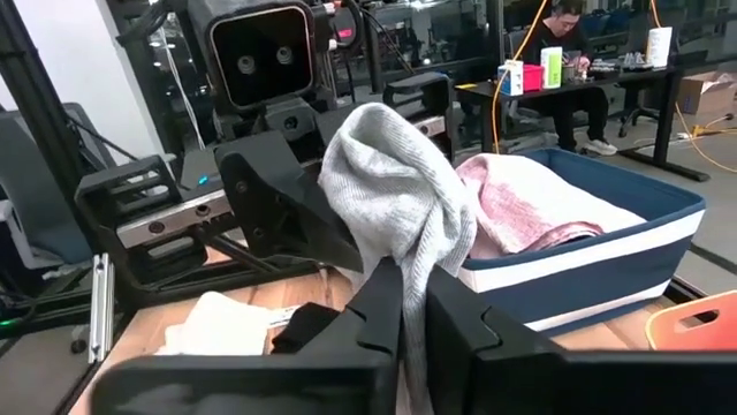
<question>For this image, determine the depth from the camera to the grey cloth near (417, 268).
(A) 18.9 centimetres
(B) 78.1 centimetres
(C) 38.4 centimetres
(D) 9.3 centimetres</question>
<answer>(D)</answer>
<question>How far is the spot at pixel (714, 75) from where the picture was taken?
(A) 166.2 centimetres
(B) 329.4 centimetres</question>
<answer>(B)</answer>
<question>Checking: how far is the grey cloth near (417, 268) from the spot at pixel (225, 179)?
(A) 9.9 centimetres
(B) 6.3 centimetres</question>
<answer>(A)</answer>
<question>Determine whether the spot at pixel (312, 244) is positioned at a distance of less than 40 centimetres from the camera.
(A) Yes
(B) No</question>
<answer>(A)</answer>
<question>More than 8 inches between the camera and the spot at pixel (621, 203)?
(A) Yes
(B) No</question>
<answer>(A)</answer>
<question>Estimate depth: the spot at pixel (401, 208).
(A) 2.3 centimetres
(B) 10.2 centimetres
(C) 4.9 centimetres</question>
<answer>(B)</answer>
